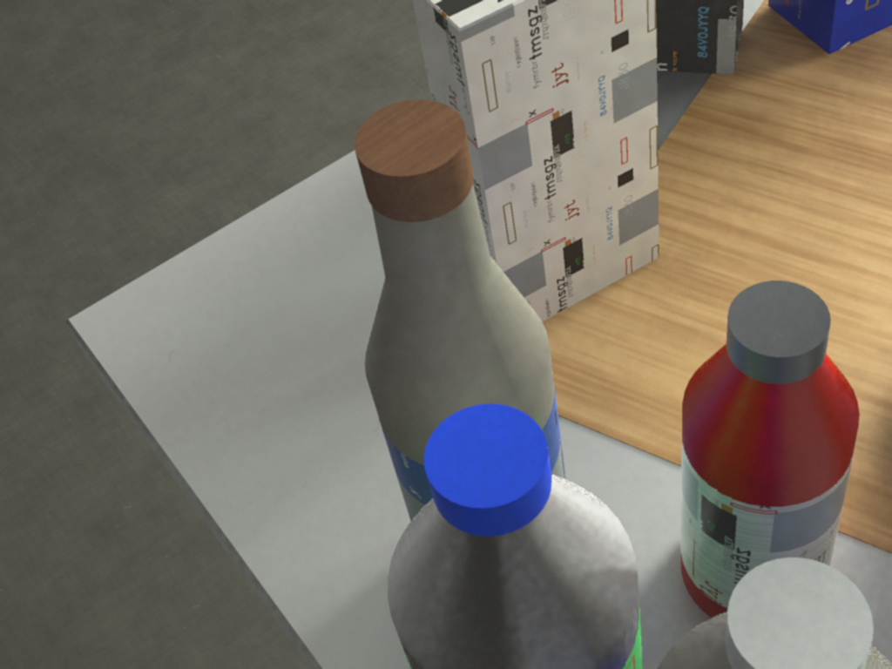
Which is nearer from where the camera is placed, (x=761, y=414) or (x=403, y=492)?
(x=761, y=414)

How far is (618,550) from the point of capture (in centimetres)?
33.8

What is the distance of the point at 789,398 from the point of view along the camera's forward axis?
0.38 metres

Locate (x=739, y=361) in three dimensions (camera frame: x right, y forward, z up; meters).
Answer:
(0.089, 0.378, -0.008)

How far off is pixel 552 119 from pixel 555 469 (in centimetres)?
14.8

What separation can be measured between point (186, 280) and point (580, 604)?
1.208 ft

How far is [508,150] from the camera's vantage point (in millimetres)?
497

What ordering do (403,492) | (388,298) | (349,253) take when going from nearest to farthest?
1. (388,298)
2. (403,492)
3. (349,253)

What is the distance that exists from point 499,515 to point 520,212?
0.25m

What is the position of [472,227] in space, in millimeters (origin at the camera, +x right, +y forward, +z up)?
(7, 348, 30)

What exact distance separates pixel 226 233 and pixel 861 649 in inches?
17.99

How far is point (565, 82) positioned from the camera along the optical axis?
1.605 feet

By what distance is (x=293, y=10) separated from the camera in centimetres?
190.2

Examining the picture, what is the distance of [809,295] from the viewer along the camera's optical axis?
1.241 ft

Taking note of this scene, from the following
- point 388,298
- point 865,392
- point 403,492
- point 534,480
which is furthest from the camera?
point 865,392

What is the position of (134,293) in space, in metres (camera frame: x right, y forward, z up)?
(-0.158, 0.635, 0.021)

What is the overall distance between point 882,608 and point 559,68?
0.24 metres

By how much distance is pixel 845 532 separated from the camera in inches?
19.47

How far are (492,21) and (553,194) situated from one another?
0.327 ft

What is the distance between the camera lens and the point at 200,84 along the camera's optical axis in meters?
1.82

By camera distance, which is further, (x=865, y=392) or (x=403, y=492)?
(x=865, y=392)

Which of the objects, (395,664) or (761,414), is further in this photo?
(395,664)

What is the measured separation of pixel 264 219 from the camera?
656 mm
